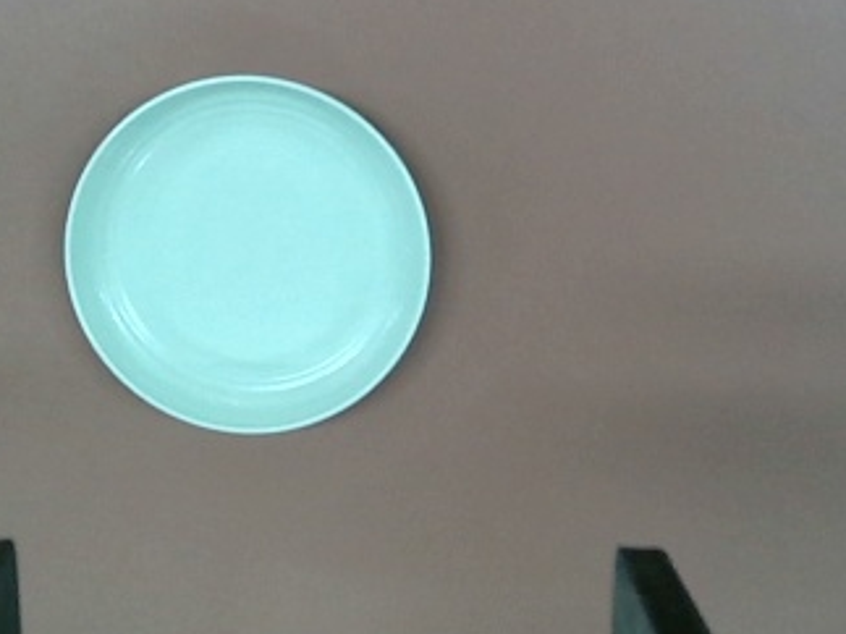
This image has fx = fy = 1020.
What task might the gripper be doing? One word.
Grasping
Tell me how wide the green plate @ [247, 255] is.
20.1 cm
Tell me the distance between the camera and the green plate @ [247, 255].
56.9 cm
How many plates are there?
There is one plate.
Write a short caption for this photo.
A round, glossy dish sits on a plain brown surface, with dark gripper tips at the bottom edge.
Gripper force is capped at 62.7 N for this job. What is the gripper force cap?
62.7 N
